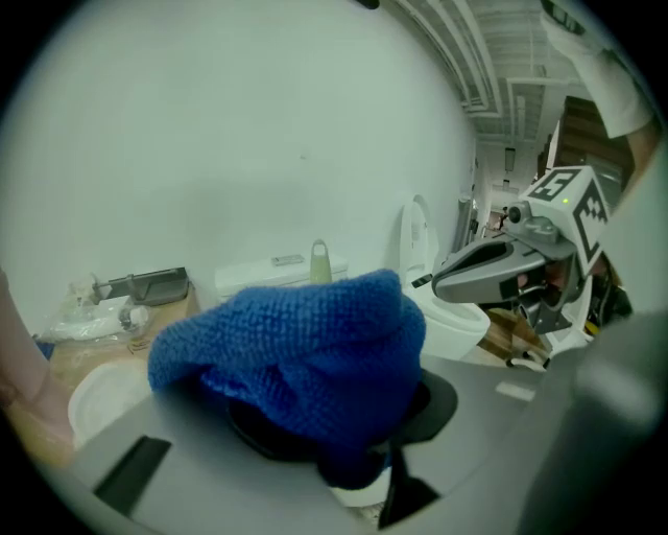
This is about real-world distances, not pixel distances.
- spatial distance point column 431, row 254 to point column 429, row 176: 25 inches
- camera-nearest of point column 446, row 194 and point column 431, row 254: point column 431, row 254
- direct distance point column 446, row 194–point column 280, row 262: 69 inches
- sensor-to-point column 280, row 262 distance: 16 inches
- farther of point column 462, row 208 and point column 429, row 176: point column 462, row 208
- point column 460, row 191 camera depth: 65 inches
- distance from camera to point column 366, row 225: 31 inches
